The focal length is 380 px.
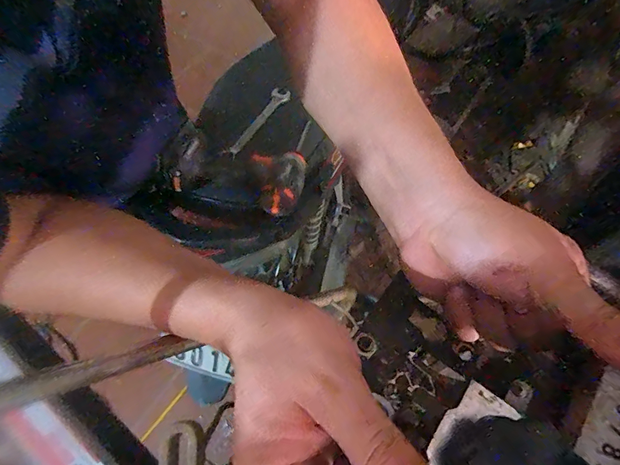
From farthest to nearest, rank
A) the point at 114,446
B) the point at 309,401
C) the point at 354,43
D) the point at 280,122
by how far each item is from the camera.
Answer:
the point at 280,122
the point at 114,446
the point at 354,43
the point at 309,401

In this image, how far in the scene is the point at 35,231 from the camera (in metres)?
0.291

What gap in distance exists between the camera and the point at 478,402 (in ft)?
0.575

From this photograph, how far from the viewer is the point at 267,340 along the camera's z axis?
0.194m

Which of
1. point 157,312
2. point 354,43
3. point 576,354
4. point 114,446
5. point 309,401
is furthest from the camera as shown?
point 114,446

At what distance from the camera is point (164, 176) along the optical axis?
53.2cm

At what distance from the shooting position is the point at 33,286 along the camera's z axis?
0.281m

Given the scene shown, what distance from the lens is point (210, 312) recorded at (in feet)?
0.751

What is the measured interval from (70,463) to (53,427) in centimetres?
4.5

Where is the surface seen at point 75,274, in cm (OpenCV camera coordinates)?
(-18.7, 3.3, 30.0)

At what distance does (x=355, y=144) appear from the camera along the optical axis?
285 mm

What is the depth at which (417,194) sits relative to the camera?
24.4 centimetres

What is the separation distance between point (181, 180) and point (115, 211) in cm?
22.3

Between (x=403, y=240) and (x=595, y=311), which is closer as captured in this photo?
(x=595, y=311)

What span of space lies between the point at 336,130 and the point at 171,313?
18.3 cm

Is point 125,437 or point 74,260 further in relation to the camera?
point 125,437

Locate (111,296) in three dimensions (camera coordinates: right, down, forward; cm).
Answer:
(-16.3, 5.2, 30.9)

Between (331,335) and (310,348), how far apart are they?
0.54 inches

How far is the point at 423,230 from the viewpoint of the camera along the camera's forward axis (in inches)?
9.34

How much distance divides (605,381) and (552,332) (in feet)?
0.111

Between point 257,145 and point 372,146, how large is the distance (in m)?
0.462

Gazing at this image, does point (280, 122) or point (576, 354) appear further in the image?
point (280, 122)

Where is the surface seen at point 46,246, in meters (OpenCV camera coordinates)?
(-0.206, 0.011, 0.294)
